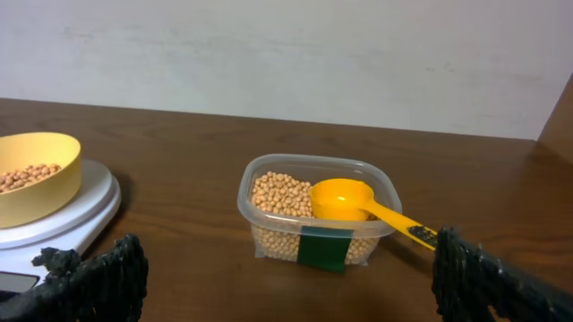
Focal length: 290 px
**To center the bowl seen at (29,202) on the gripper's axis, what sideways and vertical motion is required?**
Left: 22.4 centimeters, down: 6.8 centimeters.

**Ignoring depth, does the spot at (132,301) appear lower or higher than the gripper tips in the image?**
Lower.

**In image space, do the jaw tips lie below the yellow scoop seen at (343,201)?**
Yes.

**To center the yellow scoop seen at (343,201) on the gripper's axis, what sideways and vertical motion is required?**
Right: 6.0 centimeters, down: 9.2 centimeters.

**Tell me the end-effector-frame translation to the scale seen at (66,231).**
Left: 21.6 centimeters, down: 11.2 centimeters, forward: 15.6 centimeters.

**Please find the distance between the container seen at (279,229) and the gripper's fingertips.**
Approx. 16.4 centimeters.

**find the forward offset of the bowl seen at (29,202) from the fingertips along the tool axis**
Approx. 14.0 centimeters.

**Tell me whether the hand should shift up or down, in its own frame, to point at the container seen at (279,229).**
Down.

